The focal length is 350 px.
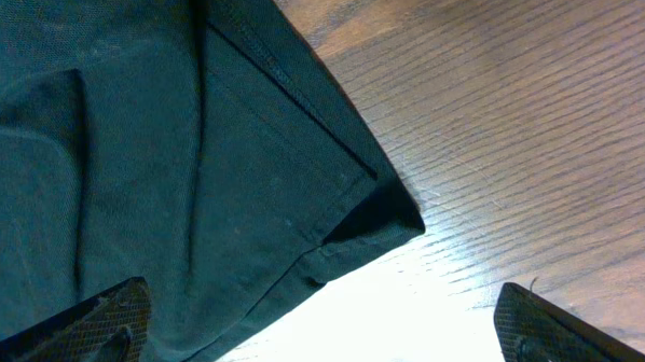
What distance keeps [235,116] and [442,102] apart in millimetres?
99

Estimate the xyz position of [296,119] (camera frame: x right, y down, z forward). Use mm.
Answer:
(-13, -30, 169)

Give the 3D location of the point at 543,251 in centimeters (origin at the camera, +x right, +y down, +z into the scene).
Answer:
(11.9, 3.8, 18.8)

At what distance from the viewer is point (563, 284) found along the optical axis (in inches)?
7.65

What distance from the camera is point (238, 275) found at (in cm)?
20.4

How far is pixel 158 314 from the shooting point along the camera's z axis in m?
0.22

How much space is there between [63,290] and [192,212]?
10.6 cm

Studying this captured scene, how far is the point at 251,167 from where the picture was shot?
180 mm

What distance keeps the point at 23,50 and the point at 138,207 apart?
3.50 inches

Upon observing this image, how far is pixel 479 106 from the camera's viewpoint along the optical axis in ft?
0.53

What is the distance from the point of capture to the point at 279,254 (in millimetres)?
197

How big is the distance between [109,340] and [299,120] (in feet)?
0.39

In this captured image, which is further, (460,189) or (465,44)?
(460,189)

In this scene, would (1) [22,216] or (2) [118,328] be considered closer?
(2) [118,328]

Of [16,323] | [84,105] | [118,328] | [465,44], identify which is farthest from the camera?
[16,323]

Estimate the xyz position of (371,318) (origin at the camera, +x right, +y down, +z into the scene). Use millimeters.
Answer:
(30, 84, 213)

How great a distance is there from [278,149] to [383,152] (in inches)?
2.05

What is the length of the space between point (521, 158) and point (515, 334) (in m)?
0.11

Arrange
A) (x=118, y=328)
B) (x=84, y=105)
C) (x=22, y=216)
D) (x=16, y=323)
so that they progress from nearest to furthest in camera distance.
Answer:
1. (x=118, y=328)
2. (x=84, y=105)
3. (x=22, y=216)
4. (x=16, y=323)

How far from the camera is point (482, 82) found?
158mm

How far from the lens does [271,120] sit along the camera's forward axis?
170 millimetres

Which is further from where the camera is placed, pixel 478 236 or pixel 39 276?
pixel 39 276

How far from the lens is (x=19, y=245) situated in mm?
208
